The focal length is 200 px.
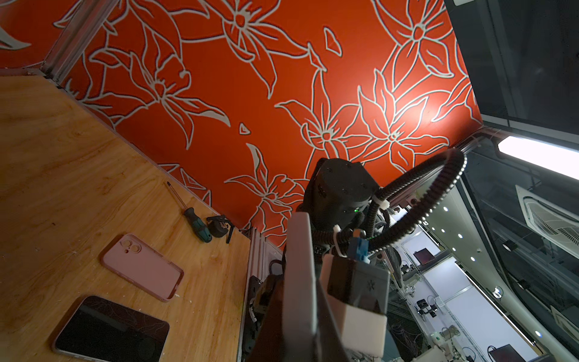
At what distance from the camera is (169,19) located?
0.54 metres

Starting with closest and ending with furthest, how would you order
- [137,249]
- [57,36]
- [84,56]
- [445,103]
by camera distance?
[137,249]
[57,36]
[84,56]
[445,103]

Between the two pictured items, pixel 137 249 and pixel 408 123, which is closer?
pixel 137 249

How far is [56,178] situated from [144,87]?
1.058 ft

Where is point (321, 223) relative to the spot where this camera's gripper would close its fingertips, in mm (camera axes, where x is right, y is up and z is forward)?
(31, 1, 126)

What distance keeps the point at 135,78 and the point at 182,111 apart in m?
0.14

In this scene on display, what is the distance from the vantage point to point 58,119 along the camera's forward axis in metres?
0.46

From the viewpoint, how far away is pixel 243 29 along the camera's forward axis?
1.850 ft

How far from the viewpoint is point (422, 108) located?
0.71 meters

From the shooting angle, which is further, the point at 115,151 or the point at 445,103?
the point at 445,103

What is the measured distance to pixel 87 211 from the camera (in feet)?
1.31

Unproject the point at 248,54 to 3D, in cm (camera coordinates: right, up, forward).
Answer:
(-13.4, 32.5, 58.9)

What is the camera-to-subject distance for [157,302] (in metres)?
0.40

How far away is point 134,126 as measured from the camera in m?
0.64

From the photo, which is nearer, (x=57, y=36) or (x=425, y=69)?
(x=57, y=36)

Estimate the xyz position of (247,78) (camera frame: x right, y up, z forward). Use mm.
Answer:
(-141, 271, 615)

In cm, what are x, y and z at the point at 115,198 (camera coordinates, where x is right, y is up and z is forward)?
(-40.5, -5.2, 46.0)

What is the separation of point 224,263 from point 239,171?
29.1 centimetres

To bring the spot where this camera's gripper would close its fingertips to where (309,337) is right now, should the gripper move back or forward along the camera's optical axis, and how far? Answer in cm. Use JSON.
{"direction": "back", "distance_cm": 3.4}

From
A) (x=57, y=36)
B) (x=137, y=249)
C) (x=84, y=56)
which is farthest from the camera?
(x=84, y=56)

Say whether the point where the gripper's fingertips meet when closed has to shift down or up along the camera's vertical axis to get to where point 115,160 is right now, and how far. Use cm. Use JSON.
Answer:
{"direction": "up", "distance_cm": 8.3}

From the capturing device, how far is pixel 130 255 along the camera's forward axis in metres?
0.41

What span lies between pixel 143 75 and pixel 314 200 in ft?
2.14

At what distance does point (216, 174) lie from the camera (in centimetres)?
73.4

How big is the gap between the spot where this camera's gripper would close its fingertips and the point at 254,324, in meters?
0.57

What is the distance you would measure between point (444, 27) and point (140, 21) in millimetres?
861

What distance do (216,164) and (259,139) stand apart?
17.6cm
